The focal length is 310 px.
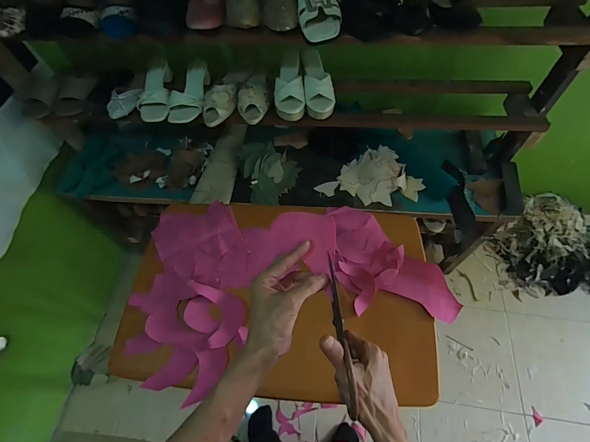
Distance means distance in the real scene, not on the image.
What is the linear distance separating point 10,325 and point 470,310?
1.79 metres

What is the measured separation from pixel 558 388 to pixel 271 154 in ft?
4.76

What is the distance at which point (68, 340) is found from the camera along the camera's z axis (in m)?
1.30

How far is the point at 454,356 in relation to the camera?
4.368 ft

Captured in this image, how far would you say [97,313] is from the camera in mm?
1419

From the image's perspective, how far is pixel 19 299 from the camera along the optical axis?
1076 mm

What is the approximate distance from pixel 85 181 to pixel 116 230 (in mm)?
350

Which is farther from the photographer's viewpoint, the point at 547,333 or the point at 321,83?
the point at 547,333

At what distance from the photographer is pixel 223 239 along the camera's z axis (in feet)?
2.77

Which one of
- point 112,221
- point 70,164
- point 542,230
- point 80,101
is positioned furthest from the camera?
point 542,230

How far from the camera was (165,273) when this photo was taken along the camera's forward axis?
78.7 centimetres

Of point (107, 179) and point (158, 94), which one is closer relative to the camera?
point (158, 94)

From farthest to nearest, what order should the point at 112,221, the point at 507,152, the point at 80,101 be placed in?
the point at 112,221
the point at 507,152
the point at 80,101

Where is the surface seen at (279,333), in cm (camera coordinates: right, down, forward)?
(-1.9, 13.5, 37.3)

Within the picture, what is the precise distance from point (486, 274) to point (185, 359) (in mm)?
1393

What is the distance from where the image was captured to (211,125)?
0.86 m

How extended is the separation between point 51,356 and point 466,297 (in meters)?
1.79

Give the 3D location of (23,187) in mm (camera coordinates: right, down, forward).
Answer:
(-895, -111, 1028)

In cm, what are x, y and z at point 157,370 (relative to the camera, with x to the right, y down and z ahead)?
(-30.4, 32.9, 68.6)

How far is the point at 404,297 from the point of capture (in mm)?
764

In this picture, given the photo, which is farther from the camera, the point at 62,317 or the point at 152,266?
the point at 62,317

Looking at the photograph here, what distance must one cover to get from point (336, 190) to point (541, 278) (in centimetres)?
116.8

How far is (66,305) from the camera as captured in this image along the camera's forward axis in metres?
1.27
